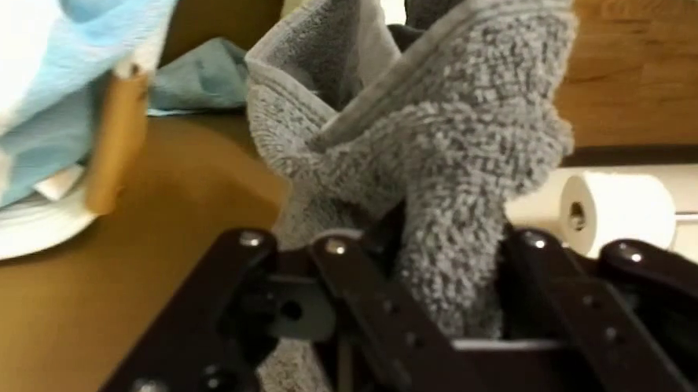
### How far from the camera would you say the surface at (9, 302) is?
454 millimetres

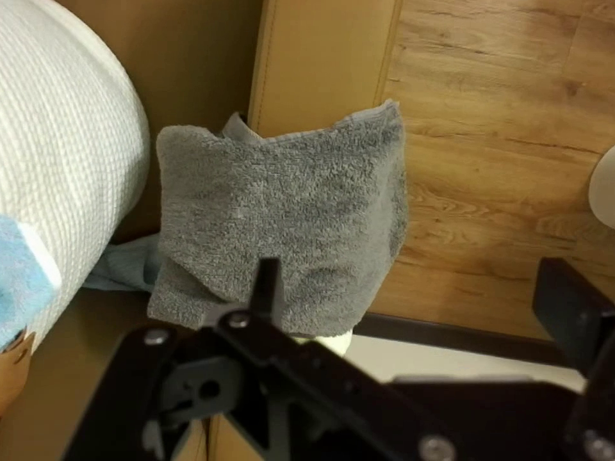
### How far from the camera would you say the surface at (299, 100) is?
380 millimetres

